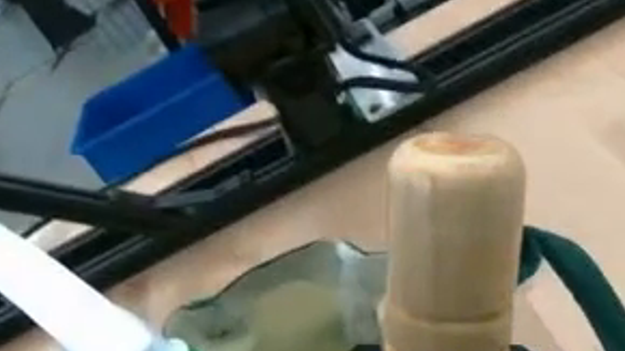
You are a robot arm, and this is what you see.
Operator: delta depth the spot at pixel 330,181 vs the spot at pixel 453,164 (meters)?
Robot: 0.458 m
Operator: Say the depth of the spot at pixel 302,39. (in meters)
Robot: 0.499 m
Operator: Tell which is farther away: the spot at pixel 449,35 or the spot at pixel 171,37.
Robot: the spot at pixel 171,37
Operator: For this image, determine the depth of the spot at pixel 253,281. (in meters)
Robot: 0.233 m
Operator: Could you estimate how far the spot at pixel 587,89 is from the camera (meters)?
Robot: 0.477 m
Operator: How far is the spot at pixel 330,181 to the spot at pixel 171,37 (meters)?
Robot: 2.172 m
